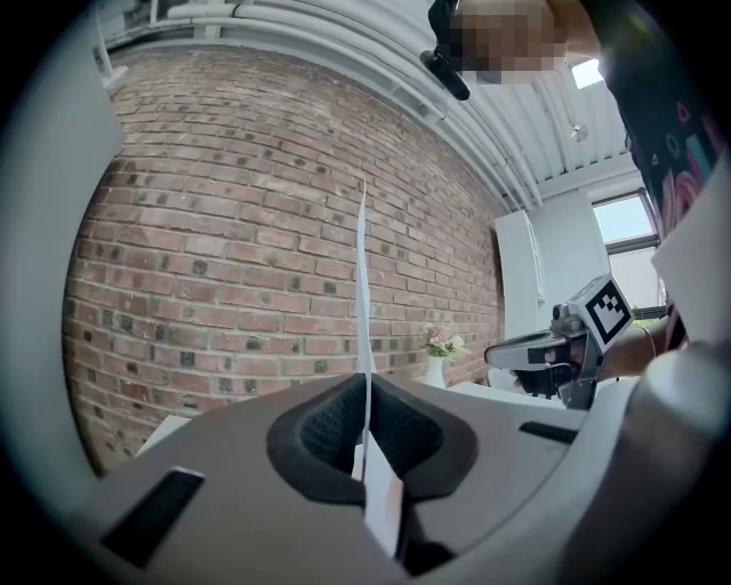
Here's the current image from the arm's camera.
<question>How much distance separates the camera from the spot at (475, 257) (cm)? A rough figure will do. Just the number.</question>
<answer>108</answer>
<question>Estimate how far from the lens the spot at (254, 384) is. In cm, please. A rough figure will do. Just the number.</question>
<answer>39</answer>
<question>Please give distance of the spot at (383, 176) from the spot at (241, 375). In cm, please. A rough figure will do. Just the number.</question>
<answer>91</answer>
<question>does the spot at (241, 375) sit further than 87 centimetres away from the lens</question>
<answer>no</answer>
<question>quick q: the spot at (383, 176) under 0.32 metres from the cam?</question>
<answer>no</answer>
